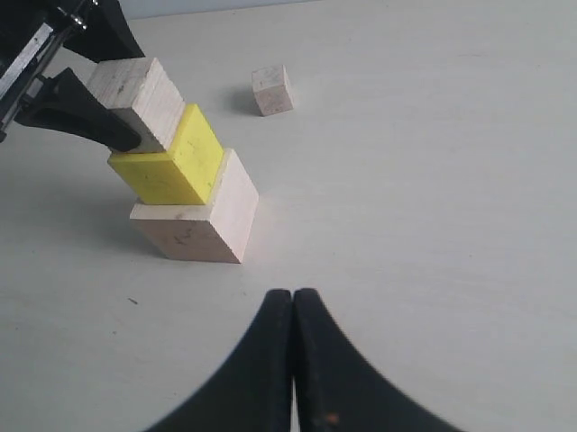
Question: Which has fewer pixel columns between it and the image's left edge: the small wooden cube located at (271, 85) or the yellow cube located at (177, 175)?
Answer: the yellow cube

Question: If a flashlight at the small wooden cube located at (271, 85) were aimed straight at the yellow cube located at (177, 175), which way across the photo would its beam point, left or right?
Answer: left

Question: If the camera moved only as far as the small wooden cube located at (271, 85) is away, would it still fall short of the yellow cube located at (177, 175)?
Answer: no

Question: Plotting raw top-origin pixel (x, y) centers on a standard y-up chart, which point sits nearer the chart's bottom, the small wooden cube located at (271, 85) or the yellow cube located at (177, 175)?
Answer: the small wooden cube

